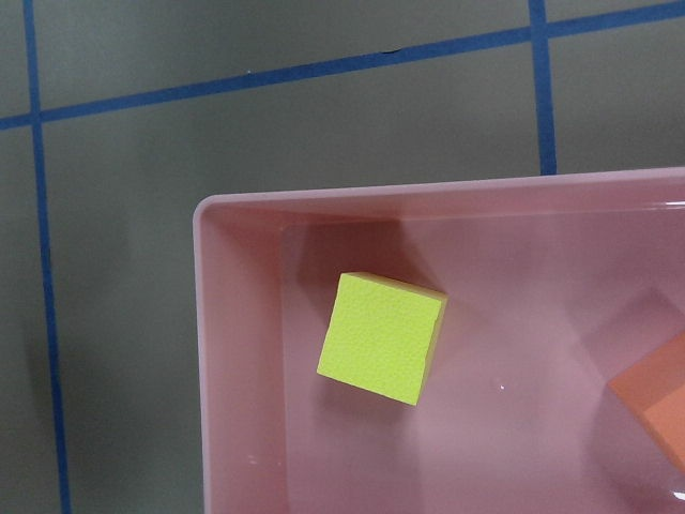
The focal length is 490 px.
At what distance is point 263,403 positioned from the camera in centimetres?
33.8

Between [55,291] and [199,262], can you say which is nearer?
[199,262]

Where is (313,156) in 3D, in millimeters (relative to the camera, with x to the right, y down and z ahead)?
(-22, -72, 361)

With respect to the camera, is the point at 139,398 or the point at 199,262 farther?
the point at 139,398

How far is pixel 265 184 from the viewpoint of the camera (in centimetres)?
37.1

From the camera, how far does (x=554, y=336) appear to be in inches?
12.59

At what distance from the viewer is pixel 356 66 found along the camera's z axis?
351 millimetres

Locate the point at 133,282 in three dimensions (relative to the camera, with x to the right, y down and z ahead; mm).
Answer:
(-170, 22, 402)

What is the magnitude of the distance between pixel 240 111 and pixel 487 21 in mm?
186

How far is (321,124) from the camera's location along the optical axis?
0.359 meters

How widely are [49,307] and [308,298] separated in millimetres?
235

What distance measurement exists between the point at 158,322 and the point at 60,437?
143 millimetres

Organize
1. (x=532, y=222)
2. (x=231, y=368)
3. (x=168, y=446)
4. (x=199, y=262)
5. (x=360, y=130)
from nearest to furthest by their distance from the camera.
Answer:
(x=199, y=262), (x=231, y=368), (x=532, y=222), (x=360, y=130), (x=168, y=446)

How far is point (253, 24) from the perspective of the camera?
370 mm

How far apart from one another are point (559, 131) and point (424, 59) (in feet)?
0.334

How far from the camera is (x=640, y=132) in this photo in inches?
12.08

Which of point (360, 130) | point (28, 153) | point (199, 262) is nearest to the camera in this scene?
point (199, 262)

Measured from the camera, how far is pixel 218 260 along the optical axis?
0.292m

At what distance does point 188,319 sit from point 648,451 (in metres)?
0.331

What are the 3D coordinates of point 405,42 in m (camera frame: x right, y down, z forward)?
(0.043, -0.148, 0.342)

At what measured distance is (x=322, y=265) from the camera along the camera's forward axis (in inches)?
14.10

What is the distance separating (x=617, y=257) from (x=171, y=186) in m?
0.323

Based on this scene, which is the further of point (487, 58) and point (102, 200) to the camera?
point (102, 200)
